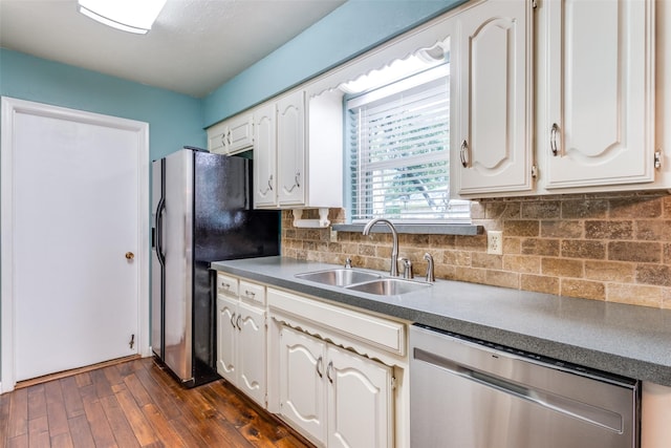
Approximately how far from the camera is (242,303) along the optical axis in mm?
2213

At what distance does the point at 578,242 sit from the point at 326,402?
1.28 metres

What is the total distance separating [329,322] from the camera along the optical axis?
154 centimetres

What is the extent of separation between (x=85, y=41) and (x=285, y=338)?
2395mm

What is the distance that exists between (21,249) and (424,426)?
2.96m

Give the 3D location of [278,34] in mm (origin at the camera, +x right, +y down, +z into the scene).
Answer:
(-379, -1257, 2264)

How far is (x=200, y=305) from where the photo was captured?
248 cm

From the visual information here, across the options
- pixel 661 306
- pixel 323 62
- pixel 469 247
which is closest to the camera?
pixel 661 306

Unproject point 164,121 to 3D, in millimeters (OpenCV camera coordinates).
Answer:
(-1577, -945, 3145)

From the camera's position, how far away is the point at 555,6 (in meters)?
1.15

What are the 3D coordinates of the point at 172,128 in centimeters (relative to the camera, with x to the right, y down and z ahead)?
(-152, -89, 319)

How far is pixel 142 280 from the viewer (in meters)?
3.00

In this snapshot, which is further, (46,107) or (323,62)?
(46,107)

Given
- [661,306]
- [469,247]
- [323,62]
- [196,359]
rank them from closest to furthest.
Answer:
[661,306] → [469,247] → [323,62] → [196,359]

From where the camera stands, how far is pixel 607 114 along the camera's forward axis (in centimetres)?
104

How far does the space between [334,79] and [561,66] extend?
124cm

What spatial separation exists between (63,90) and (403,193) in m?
2.72

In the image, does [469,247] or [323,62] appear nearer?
[469,247]

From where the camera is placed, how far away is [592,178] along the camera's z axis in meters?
1.08

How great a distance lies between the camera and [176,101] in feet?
10.6

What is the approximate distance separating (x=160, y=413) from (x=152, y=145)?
2.19 metres

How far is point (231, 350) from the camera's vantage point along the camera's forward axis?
2.35 meters

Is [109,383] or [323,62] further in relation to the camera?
[109,383]
